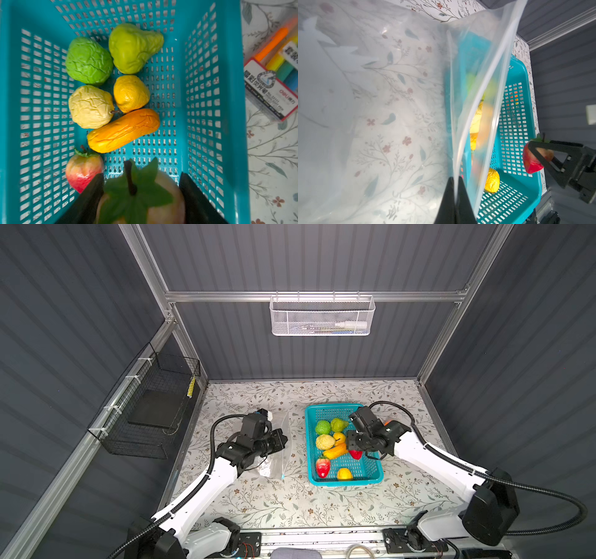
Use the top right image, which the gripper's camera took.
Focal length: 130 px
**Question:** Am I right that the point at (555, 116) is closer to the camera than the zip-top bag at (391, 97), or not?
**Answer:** No.

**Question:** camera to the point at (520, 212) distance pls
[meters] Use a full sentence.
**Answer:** The estimated depth of the point at (520, 212) from the camera is 0.263 meters.

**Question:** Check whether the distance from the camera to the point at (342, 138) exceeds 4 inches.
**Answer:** Yes.

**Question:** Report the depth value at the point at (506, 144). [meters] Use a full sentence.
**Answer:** The point at (506, 144) sits 0.381 meters from the camera.

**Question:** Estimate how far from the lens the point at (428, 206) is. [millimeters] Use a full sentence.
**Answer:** Seen from the camera, the point at (428, 206) lies at a depth of 253 millimeters.

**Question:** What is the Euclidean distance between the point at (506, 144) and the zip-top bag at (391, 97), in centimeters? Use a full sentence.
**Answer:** The segment joining the point at (506, 144) and the zip-top bag at (391, 97) has a length of 34.5 centimeters.

